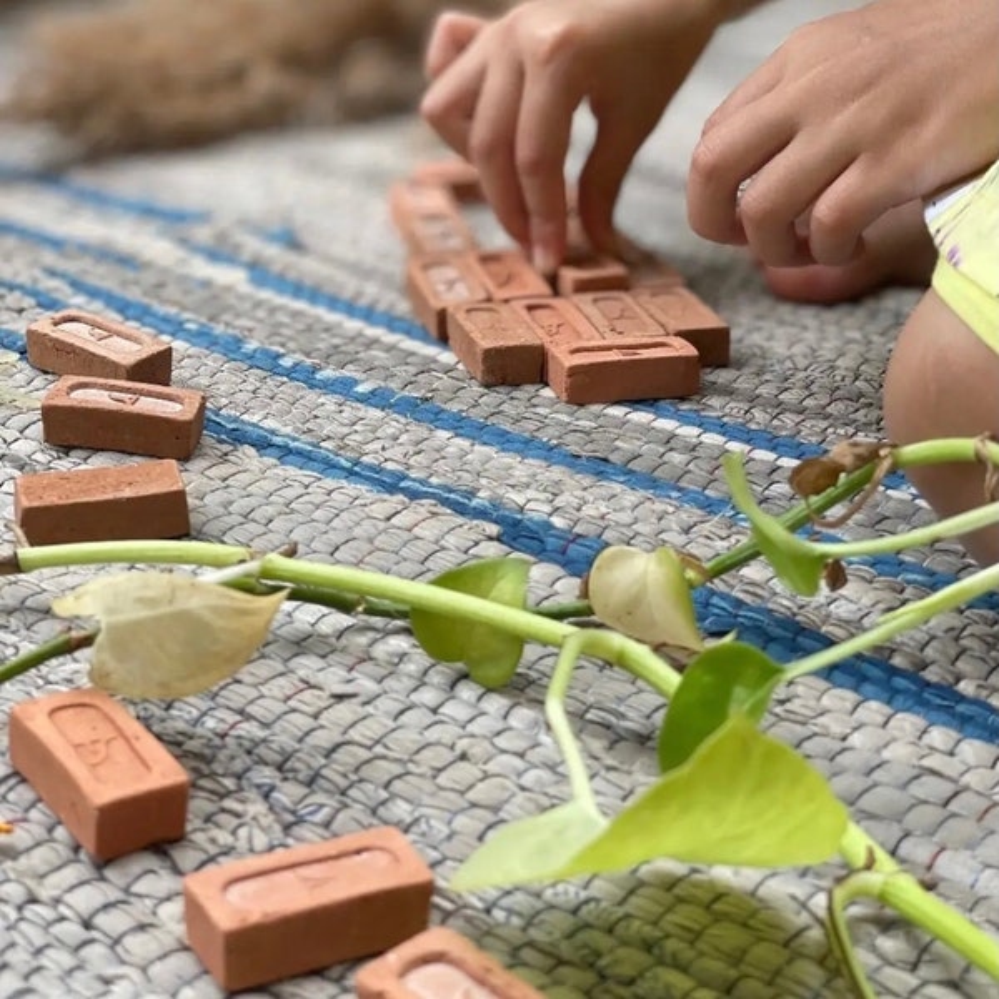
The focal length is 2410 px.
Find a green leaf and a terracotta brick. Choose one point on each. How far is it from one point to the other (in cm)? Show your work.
Green leaf: at (726, 811), depth ≈ 44.0 cm
Terracotta brick: at (307, 908), depth ≈ 46.1 cm
Gap across the image ≈ 8.1 cm
Depth gap = 46.1 − 44.0 = 2.1 cm
Straight-line distance = √(gap across the image² + depth gap²) = √(8.1² + 2.1²) = 8.4 cm
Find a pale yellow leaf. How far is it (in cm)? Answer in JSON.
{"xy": [168, 631], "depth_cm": 49.7}
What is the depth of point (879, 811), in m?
0.52
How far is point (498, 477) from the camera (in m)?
0.65
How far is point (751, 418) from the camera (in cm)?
70.3
